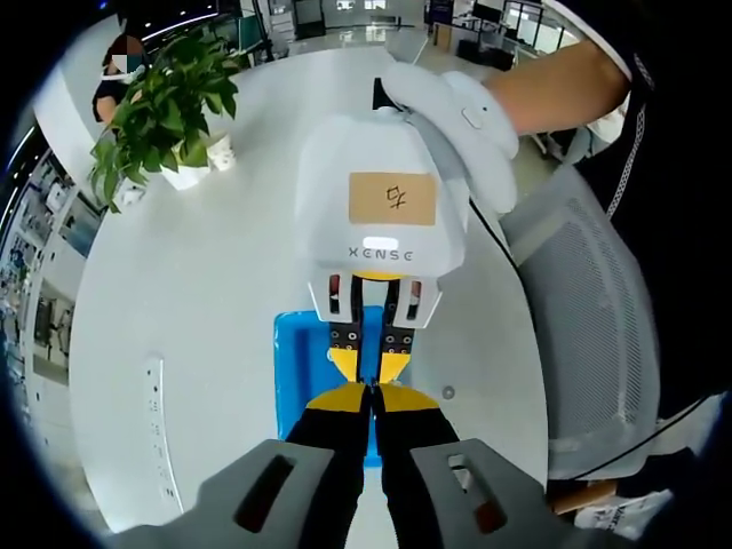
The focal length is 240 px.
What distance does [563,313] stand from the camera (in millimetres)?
266

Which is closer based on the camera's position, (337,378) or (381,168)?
(381,168)

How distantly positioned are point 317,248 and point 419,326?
10.6cm

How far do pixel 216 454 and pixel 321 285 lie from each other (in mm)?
305

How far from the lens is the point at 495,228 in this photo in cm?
35.0

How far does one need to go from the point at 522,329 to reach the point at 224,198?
56.0 cm

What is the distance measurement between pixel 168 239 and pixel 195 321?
0.715ft

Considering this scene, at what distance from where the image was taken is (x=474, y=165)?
2.51 inches

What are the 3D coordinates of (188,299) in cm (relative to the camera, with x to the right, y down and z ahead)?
(-29.7, 3.8, 30.9)

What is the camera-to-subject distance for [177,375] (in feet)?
0.839

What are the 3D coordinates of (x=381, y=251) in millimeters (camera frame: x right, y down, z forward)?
(3, -7, 71)

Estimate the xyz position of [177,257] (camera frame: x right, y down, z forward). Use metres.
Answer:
(-0.359, -0.033, 0.344)

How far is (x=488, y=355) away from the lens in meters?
0.269

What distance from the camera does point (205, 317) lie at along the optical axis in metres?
0.297

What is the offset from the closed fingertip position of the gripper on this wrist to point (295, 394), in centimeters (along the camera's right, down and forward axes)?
(-9.1, 7.9, 13.1)

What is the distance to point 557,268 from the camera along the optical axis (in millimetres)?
288

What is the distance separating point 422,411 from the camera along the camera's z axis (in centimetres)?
7.7

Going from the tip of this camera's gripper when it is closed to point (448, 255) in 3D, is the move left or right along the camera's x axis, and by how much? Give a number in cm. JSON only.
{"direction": "right", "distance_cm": 2.1}

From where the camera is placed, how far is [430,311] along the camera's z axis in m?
0.155

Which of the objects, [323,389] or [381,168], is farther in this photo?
[323,389]

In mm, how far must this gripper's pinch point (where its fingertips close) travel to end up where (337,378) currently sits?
165

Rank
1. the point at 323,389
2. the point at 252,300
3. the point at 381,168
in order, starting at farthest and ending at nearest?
1. the point at 252,300
2. the point at 323,389
3. the point at 381,168

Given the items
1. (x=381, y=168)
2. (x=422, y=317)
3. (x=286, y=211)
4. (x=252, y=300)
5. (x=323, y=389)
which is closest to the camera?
(x=381, y=168)

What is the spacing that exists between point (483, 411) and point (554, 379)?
0.431 feet

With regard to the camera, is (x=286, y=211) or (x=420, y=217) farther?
(x=286, y=211)

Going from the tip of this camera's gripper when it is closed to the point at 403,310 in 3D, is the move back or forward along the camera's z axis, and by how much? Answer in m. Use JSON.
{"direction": "forward", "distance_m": 0.040}

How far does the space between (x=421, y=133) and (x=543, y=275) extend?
14.20 inches
